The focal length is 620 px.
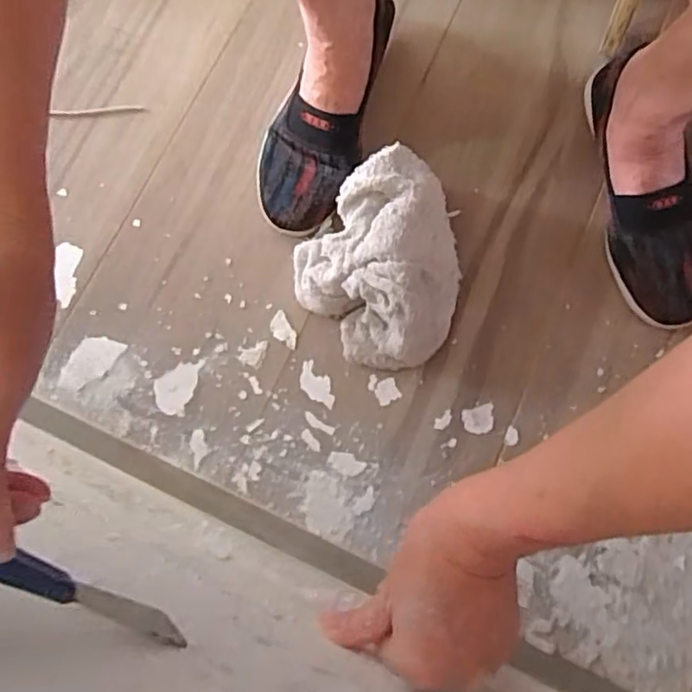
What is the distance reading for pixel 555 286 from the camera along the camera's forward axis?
55.2 centimetres

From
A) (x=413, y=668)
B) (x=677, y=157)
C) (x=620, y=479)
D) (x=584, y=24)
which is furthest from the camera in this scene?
(x=584, y=24)

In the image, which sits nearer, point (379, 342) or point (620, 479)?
point (620, 479)

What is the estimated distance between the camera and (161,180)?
594 mm

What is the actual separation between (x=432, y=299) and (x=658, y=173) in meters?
0.217

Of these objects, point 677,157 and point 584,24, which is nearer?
point 677,157

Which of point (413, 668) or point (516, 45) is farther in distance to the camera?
point (516, 45)

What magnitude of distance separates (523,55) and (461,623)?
20.55 inches

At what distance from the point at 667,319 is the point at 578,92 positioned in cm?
23.8

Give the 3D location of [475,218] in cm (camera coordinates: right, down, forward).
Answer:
(12.3, -12.2, 56.9)

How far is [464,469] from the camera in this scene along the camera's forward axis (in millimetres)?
532

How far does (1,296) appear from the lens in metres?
0.216

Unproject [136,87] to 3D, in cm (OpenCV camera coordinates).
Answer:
(-21.0, -26.1, 61.0)

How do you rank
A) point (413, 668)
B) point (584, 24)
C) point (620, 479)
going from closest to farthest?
1. point (620, 479)
2. point (413, 668)
3. point (584, 24)

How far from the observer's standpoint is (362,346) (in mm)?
539

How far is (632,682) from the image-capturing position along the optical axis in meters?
0.501

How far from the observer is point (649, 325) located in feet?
1.741

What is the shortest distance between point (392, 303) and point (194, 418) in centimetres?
20.8

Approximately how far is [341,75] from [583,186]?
25.2 centimetres

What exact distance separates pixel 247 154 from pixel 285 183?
7.0 centimetres

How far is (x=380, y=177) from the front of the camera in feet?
1.584

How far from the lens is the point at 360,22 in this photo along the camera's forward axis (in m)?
0.470

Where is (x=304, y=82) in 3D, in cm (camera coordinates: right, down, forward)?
(-3.6, -23.4, 52.8)
